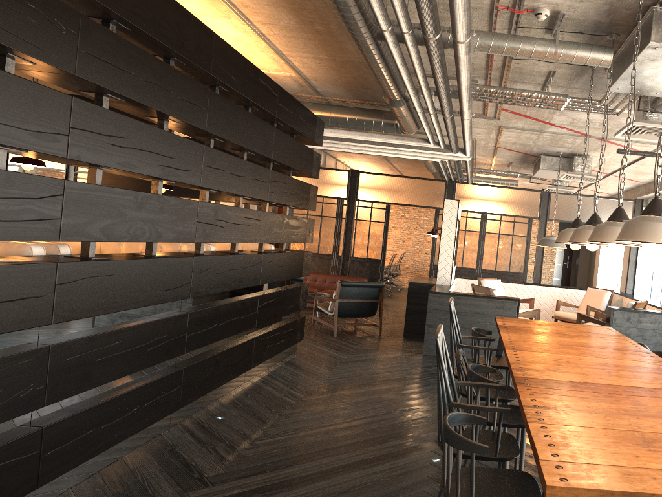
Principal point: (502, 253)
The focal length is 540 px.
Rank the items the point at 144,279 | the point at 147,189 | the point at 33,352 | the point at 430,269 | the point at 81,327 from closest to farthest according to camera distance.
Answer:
1. the point at 33,352
2. the point at 81,327
3. the point at 144,279
4. the point at 147,189
5. the point at 430,269

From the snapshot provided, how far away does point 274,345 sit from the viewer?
5468 millimetres

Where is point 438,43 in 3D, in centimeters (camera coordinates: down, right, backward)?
(-133, -40, -342)

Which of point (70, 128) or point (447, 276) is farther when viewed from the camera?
point (447, 276)

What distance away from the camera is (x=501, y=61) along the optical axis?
186 inches

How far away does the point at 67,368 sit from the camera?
263 cm

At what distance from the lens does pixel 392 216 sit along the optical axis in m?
15.7

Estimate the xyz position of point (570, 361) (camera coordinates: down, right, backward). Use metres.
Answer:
(0.69, 0.44, -3.44)

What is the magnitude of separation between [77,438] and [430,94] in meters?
3.45

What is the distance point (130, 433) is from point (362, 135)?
4657 mm

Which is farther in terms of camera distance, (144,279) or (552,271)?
(552,271)

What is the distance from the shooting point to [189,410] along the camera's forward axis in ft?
13.0

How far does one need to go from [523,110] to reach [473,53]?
180cm

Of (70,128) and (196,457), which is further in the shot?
(196,457)

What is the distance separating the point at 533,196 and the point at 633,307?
4.33m

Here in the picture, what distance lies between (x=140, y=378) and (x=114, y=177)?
3787 mm

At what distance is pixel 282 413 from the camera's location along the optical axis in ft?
13.9

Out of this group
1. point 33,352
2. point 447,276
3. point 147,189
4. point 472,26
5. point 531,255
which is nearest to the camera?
point 33,352

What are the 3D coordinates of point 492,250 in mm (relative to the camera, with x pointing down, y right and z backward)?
(-86, -195, -12162)

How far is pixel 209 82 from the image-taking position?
154 inches

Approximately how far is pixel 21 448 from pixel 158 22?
2286 millimetres

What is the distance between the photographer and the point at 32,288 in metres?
2.36

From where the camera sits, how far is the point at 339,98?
661 centimetres
